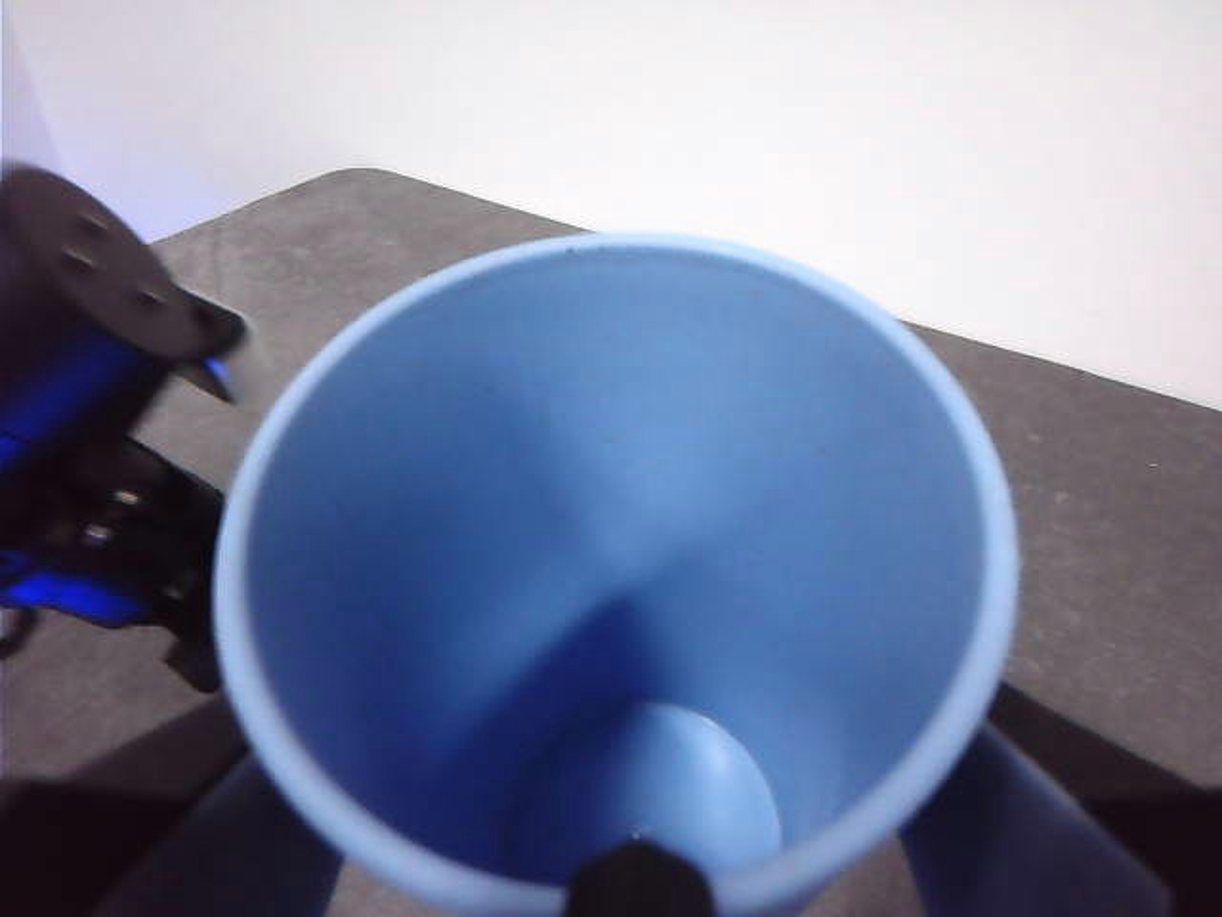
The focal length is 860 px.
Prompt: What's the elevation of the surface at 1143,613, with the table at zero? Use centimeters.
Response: 0.0 cm

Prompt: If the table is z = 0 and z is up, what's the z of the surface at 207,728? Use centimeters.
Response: 32.7 cm

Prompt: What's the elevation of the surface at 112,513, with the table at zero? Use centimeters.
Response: 19.5 cm

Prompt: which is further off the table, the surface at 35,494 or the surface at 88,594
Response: The surface at 35,494

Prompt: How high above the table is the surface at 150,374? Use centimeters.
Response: 25.0 cm

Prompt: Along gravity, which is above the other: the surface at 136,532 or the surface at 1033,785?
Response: The surface at 1033,785

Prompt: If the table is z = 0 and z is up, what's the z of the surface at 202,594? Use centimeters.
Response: 14.0 cm

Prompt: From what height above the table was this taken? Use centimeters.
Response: 40.0 cm

